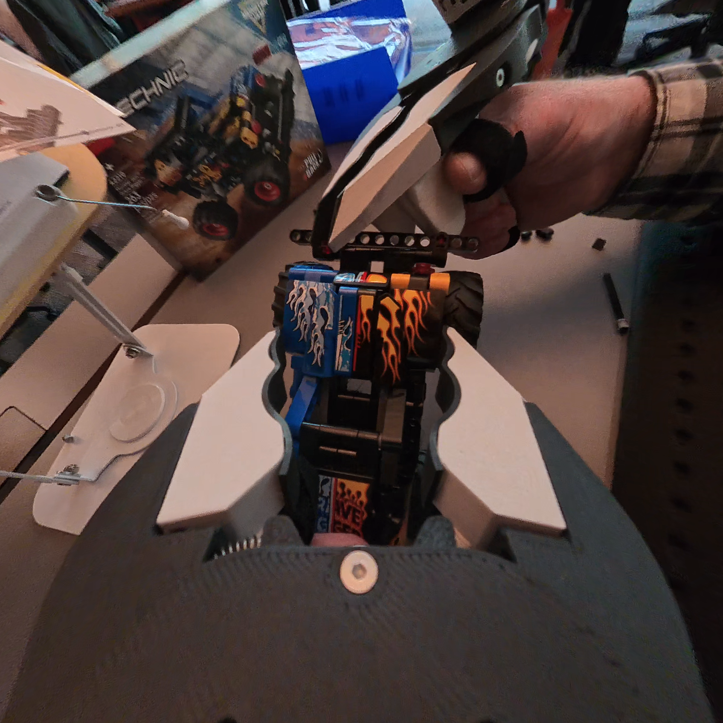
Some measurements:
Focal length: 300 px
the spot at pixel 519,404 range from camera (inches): 3.5
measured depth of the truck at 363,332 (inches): 5.2
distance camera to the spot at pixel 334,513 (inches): 4.8
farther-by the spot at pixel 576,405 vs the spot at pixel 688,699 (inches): 7.4
